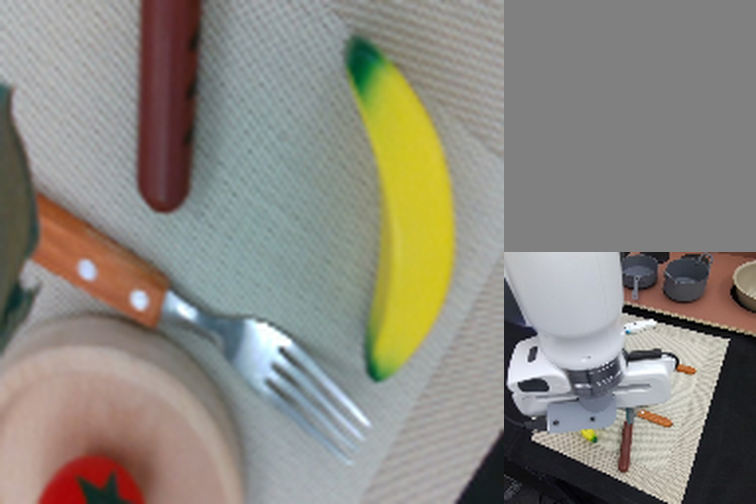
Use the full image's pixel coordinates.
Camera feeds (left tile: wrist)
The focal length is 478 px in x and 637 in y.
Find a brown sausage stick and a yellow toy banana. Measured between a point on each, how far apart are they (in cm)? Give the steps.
Brown sausage stick: at (167, 100), depth ≈ 16.1 cm
Yellow toy banana: at (407, 206), depth ≈ 16.5 cm
Difference in the image plane ≈ 8.6 cm
Depth difference = 16.5 - 16.1 = 0.4 cm
Straight-line distance = sqrt(difference in the image plane^2 + depth difference^2) = sqrt(8.6^2 + 0.4^2) = 8.6 cm
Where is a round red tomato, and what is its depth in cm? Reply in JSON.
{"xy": [92, 482], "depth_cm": 18.4}
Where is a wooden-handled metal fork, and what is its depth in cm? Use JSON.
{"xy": [198, 324], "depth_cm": 19.5}
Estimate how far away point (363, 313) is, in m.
0.20
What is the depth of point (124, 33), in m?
0.17
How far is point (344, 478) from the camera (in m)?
0.22
